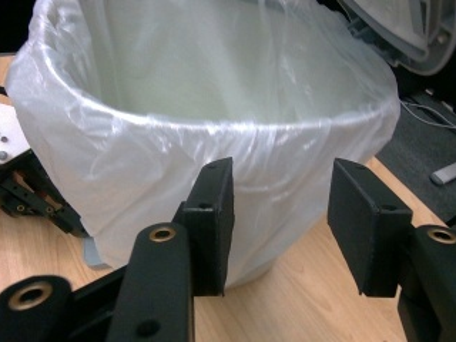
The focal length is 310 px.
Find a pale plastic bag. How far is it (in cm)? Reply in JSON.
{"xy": [200, 91], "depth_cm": 31.9}
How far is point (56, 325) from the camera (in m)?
0.050
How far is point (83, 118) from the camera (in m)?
0.123
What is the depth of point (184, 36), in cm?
28.0
